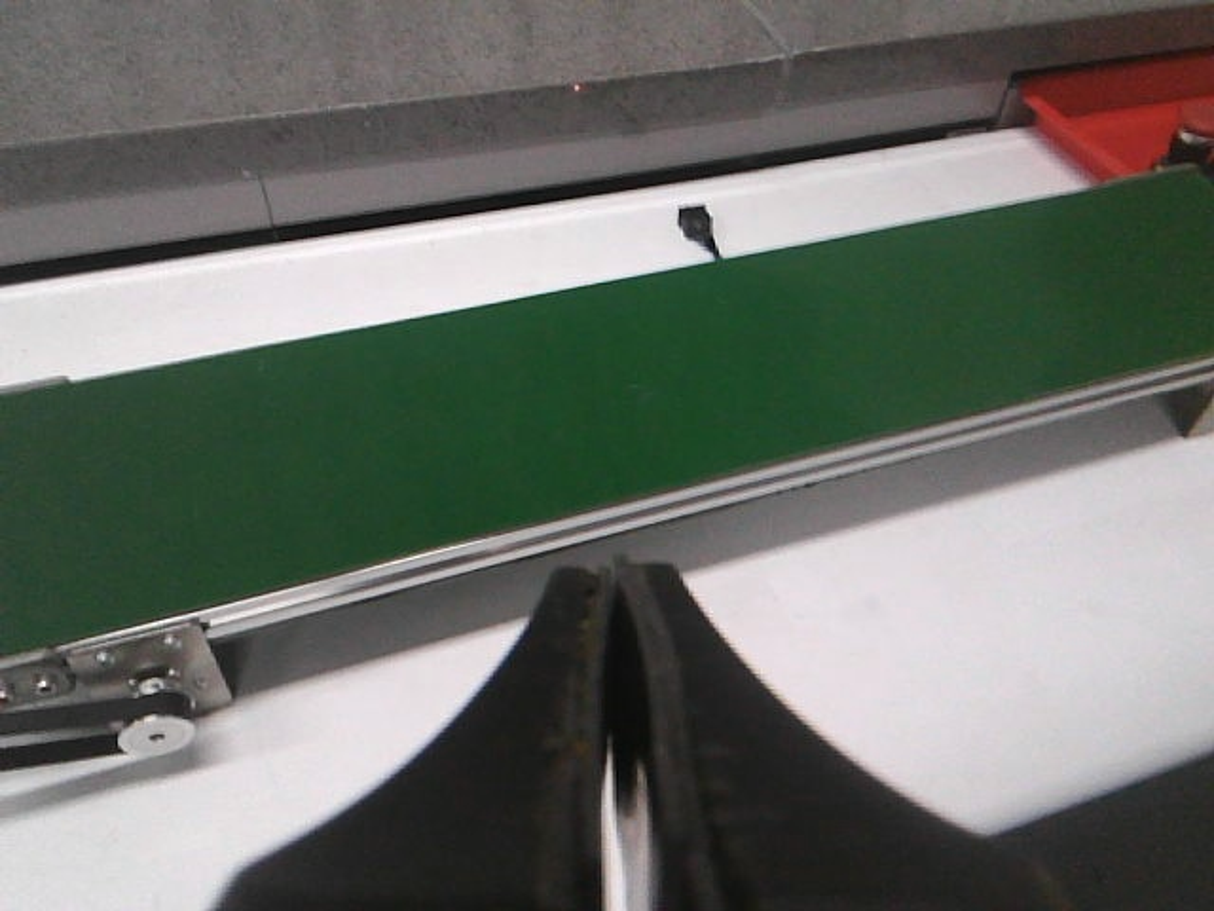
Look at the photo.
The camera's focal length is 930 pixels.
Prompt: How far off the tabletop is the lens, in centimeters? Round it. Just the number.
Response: 40

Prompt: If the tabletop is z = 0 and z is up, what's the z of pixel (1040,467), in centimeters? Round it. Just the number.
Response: 0

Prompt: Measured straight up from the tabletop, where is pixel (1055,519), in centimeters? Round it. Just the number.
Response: 0

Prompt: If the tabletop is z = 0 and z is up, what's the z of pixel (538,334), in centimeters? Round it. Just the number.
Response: 7

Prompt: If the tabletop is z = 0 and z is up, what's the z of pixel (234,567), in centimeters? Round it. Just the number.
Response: 7

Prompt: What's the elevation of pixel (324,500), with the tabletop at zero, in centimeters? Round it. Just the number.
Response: 7

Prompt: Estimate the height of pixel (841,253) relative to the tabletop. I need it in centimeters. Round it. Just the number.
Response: 7

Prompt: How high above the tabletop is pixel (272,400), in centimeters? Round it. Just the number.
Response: 7

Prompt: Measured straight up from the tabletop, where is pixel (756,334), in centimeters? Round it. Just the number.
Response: 7

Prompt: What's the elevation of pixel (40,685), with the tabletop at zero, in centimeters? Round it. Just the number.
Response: 6

